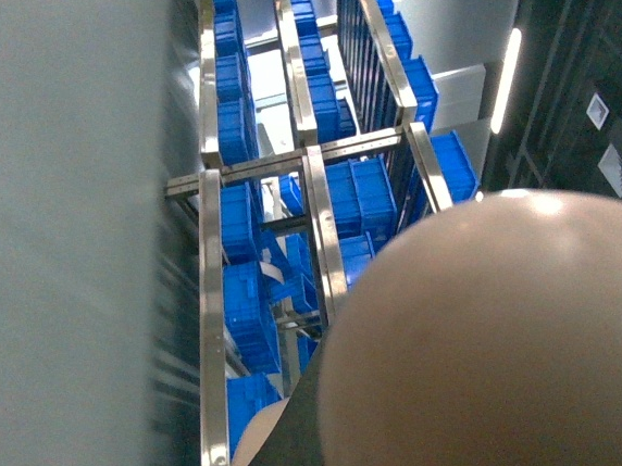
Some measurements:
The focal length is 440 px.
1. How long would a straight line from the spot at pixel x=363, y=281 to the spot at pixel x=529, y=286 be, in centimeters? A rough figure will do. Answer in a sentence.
Taking depth into account, the spot at pixel x=363, y=281 and the spot at pixel x=529, y=286 are 3 cm apart.
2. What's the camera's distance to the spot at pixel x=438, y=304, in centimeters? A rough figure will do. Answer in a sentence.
Along the camera's viewing axis, the spot at pixel x=438, y=304 is 7 cm out.
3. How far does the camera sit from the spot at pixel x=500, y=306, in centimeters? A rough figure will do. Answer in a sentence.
The estimated depth of the spot at pixel x=500, y=306 from the camera is 6 cm.
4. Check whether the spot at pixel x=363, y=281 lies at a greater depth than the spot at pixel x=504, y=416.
Yep
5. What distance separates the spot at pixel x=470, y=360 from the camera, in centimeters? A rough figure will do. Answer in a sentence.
The range from the camera to the spot at pixel x=470, y=360 is 6 cm.
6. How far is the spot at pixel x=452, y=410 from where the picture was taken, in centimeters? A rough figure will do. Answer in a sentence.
From where the picture was taken, the spot at pixel x=452, y=410 is about 6 cm away.
